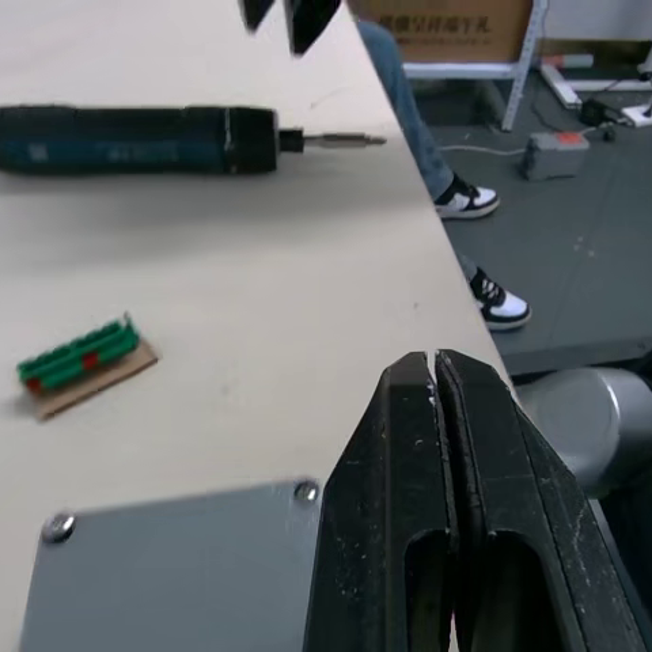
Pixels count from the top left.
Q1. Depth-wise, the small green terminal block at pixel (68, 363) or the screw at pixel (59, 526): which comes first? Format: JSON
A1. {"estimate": "screw"}

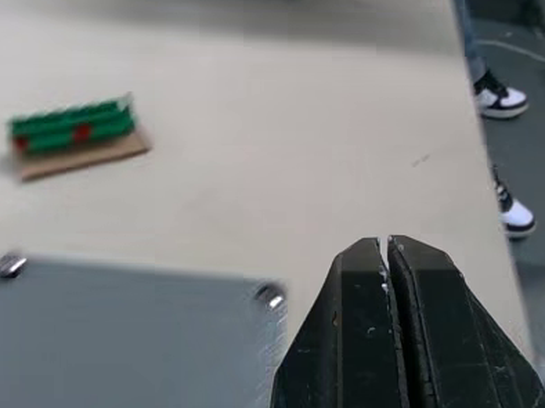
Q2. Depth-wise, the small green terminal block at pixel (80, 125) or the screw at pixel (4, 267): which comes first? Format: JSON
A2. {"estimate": "screw"}

